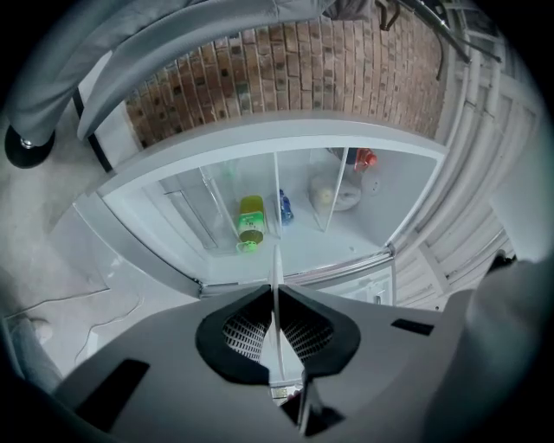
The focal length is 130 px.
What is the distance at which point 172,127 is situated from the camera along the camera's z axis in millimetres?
459

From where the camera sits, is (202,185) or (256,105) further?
(256,105)

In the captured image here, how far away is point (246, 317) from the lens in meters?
0.075

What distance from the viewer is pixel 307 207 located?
2.207ft

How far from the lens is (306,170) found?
2.077 ft

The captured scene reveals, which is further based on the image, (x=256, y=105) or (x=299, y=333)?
(x=256, y=105)

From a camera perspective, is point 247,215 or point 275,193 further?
point 275,193

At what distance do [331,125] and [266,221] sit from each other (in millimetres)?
522

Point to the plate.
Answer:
(274, 260)

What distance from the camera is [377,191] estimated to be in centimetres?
43.8

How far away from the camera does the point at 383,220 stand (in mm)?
436

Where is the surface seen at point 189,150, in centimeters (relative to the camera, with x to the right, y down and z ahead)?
(-10.8, -8.9, 13.5)

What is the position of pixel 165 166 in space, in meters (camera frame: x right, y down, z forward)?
(-0.150, -0.076, 0.140)

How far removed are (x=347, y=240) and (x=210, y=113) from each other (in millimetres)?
847

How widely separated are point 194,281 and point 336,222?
2.152 ft

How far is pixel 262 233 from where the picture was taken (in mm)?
490

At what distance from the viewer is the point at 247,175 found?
0.605m

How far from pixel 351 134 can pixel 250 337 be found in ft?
0.828
